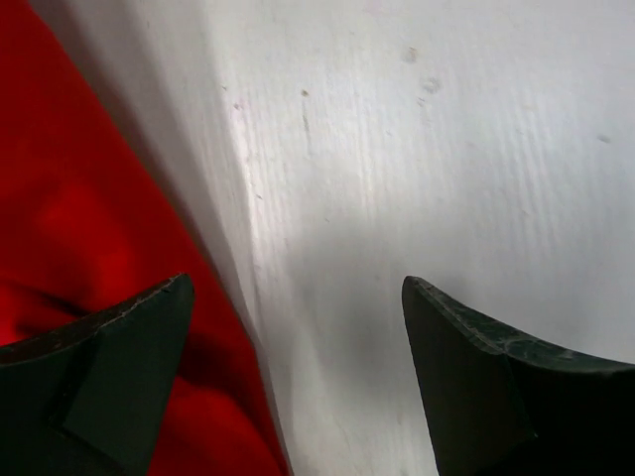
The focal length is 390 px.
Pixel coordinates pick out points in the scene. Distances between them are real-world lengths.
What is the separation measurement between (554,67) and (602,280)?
0.09 meters

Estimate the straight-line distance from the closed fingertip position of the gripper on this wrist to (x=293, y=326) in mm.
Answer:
56

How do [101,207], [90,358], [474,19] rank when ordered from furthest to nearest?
[101,207]
[474,19]
[90,358]

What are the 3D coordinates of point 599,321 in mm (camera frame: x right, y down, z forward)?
(116, 34, 161)

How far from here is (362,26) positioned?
17.5cm

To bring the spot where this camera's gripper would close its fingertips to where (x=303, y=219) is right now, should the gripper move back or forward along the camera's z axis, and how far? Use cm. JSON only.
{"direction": "forward", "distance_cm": 4.2}

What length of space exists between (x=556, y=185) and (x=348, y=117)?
0.09m

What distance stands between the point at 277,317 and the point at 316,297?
2.4cm

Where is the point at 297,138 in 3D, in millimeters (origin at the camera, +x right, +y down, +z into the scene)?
(-8, -48, 188)

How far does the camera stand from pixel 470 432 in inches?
3.45

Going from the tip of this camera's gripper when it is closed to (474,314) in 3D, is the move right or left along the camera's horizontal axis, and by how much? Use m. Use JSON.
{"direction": "right", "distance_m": 0.047}

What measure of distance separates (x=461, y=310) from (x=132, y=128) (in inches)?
7.53

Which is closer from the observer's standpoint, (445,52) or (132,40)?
(445,52)

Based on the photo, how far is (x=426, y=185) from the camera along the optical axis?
0.17 meters

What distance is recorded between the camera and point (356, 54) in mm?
176

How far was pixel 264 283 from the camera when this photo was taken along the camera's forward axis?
0.20 meters

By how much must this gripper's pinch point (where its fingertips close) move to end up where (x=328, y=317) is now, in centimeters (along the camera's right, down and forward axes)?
(1.2, 2.1, 4.4)

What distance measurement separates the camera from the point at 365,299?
0.19m

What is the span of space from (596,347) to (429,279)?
2.80 inches

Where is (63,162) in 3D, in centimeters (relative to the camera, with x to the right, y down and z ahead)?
(-12.3, -3.8, 19.1)

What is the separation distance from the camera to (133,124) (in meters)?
0.21

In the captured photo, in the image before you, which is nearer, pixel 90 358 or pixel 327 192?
pixel 90 358

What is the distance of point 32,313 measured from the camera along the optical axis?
0.673ft

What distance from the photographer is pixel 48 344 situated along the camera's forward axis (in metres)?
0.08

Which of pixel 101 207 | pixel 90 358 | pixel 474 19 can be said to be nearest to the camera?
pixel 90 358

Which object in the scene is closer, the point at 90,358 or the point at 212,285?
the point at 90,358

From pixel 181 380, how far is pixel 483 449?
155mm
